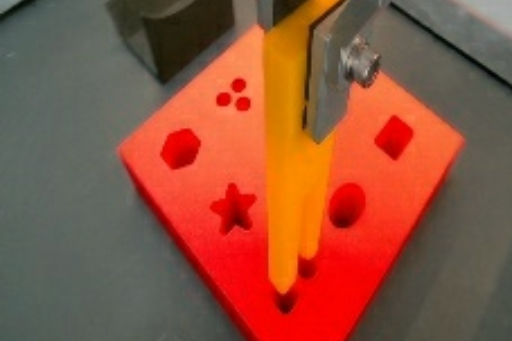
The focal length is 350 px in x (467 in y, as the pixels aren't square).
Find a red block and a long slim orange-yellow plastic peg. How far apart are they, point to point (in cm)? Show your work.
Red block: pixel (199, 161), depth ≈ 31.3 cm
Long slim orange-yellow plastic peg: pixel (298, 168), depth ≈ 16.0 cm
Difference in the image plane ≈ 8.1 cm
Depth difference = 31.3 − 16.0 = 15.3 cm
Straight-line distance = √(difference in the image plane² + depth difference²) = √(8.1² + 15.3²) = 17.3 cm
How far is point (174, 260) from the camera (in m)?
0.326
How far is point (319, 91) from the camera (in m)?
0.124
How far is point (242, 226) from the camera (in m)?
0.327
